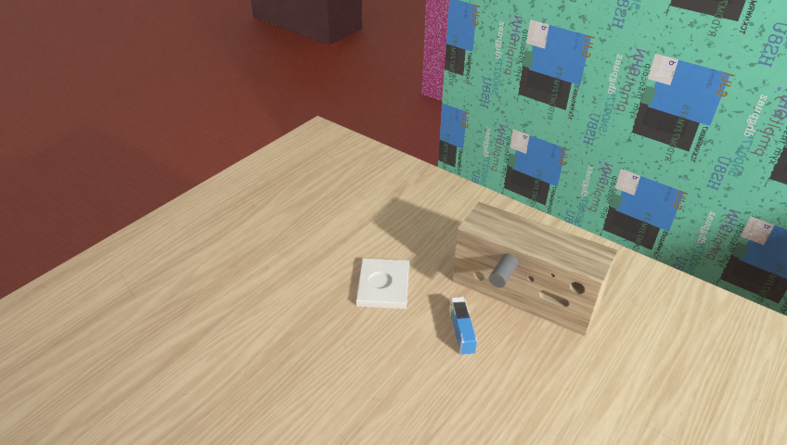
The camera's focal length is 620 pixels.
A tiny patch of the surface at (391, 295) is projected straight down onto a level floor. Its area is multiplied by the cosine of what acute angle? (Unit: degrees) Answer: 0
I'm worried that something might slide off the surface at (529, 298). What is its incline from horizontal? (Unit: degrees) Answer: 90
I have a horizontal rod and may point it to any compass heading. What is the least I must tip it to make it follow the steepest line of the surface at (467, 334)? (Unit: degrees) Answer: 0
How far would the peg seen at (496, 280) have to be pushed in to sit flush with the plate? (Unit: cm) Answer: 3
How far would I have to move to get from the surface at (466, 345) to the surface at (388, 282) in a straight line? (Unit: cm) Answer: 12
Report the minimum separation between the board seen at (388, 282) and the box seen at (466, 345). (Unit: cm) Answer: 4
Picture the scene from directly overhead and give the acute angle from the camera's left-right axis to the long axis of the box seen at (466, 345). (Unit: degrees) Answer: 83
